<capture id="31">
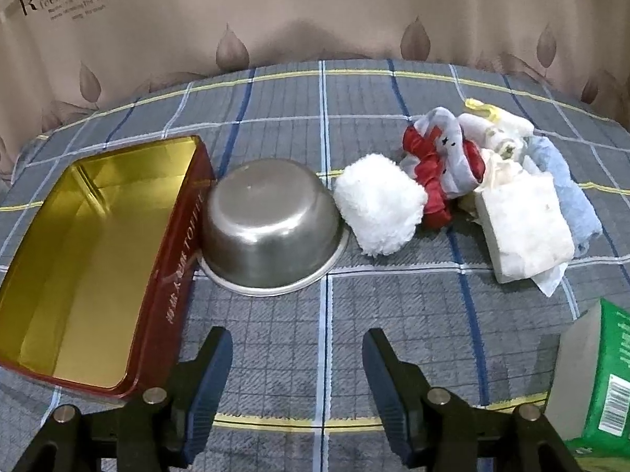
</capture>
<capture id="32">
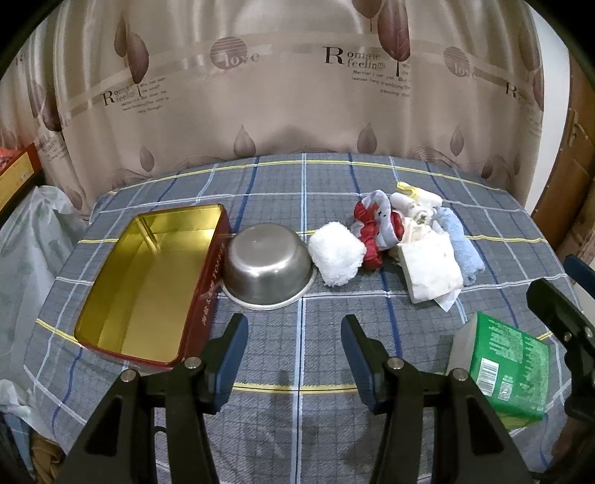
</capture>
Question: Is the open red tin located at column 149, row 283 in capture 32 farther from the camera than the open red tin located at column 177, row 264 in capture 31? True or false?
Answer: True

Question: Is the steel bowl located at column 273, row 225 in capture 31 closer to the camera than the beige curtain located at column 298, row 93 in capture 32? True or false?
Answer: True

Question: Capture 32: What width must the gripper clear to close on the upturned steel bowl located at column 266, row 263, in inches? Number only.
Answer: 4.4

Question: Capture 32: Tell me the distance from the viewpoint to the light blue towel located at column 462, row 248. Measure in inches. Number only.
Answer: 9.5

